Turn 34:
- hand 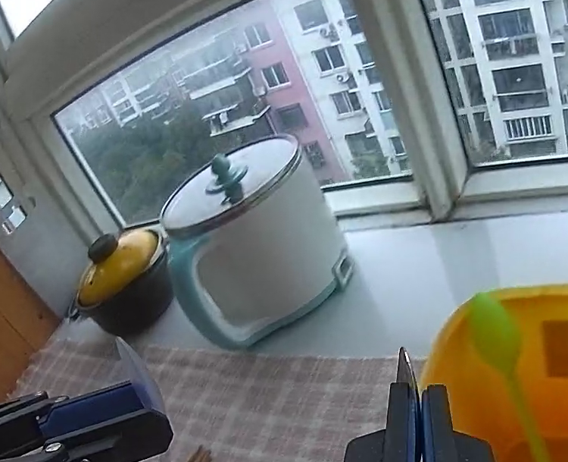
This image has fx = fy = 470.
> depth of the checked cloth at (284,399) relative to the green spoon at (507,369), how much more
20.7 centimeters
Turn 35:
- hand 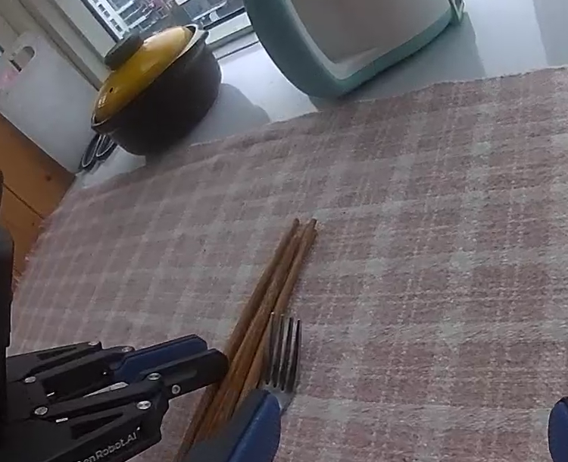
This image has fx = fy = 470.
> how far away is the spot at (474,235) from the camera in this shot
22.0 centimeters
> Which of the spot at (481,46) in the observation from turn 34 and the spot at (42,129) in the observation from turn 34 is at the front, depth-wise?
the spot at (481,46) in the observation from turn 34
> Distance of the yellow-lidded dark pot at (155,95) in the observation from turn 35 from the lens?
46.3 centimeters
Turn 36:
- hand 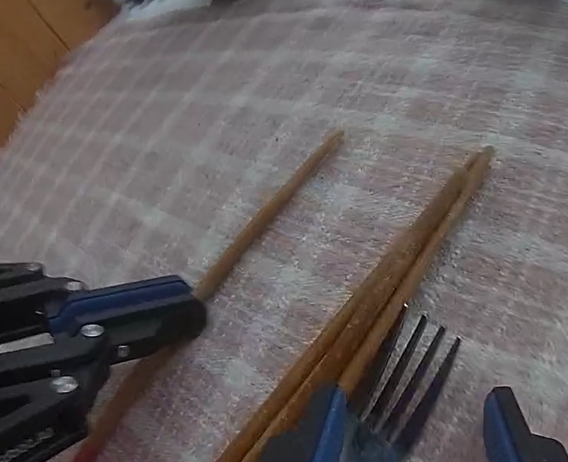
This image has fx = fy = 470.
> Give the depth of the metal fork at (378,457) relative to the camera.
12.2 centimeters
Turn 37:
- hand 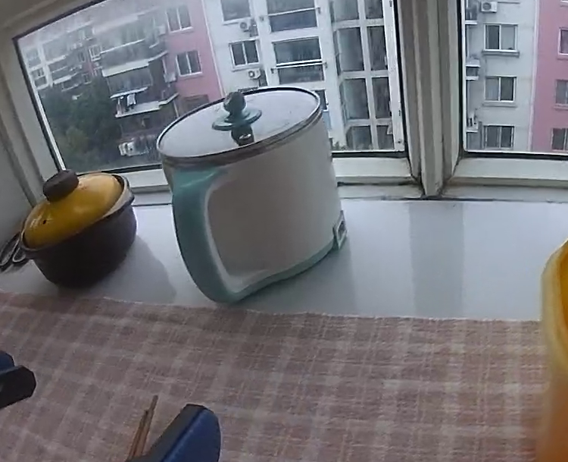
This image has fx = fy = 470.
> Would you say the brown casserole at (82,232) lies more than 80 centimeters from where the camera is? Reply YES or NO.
NO
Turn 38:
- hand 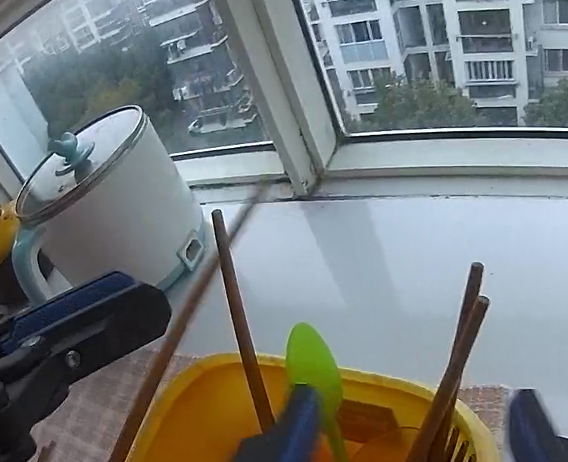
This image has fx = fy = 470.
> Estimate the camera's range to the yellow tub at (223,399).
20.7 centimeters
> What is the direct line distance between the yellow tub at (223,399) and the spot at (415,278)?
21.3 centimeters
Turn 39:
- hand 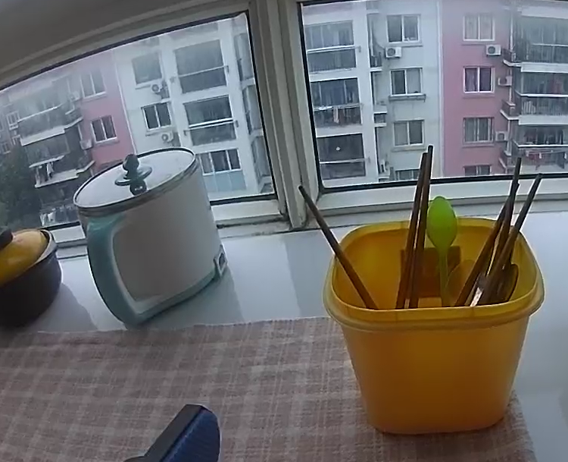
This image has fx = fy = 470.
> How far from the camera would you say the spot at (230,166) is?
72.2 centimeters
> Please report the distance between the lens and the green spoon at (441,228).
34.5 centimeters
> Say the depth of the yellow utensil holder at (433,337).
27.0 centimeters
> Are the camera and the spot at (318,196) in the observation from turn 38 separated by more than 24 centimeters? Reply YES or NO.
YES
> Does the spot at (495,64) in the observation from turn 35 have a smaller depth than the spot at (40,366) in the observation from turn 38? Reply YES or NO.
NO
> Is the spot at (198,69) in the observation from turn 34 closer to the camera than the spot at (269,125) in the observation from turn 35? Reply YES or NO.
NO
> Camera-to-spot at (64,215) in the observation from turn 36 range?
29.4 centimeters
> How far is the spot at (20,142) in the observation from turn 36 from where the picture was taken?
44.7 centimeters
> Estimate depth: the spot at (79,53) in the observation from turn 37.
65.5 centimeters
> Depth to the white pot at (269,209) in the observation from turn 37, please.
41.9 centimeters
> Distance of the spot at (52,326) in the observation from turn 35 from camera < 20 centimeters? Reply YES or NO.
NO
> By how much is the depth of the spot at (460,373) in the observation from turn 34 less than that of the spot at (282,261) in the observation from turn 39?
39.9 centimeters
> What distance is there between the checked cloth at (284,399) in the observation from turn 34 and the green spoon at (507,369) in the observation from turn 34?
25.1 centimeters
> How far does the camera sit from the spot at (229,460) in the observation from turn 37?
31.8 centimeters
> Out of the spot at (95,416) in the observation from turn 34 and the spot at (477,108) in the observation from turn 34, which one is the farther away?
the spot at (477,108) in the observation from turn 34
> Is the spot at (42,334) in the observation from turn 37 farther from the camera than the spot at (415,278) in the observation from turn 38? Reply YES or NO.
YES
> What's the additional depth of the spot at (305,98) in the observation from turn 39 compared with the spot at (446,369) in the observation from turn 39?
34.8 centimeters
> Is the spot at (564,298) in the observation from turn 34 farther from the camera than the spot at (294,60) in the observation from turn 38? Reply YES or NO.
NO
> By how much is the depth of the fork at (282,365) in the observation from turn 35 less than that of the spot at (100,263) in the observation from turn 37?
30.9 centimeters
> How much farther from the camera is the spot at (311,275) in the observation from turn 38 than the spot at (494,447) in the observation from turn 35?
25.8 centimeters
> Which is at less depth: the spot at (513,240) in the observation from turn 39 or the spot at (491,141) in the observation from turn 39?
the spot at (513,240) in the observation from turn 39
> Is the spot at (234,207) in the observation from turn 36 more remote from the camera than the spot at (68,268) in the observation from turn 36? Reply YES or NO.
NO
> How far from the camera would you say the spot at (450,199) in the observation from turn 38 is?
41.6 centimeters
